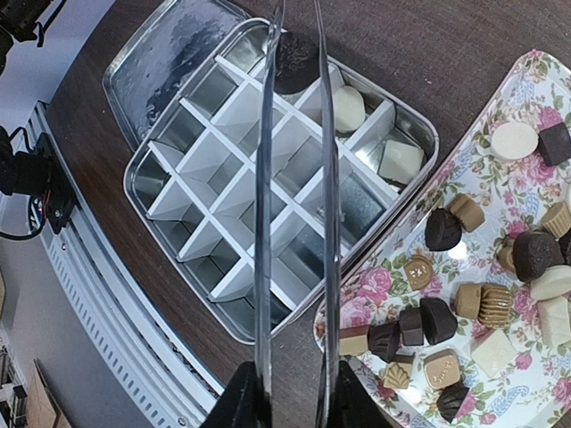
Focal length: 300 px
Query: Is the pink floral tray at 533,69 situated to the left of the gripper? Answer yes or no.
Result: No.
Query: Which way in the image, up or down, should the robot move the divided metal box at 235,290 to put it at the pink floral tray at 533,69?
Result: Up.
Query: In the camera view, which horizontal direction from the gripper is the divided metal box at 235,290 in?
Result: Left.
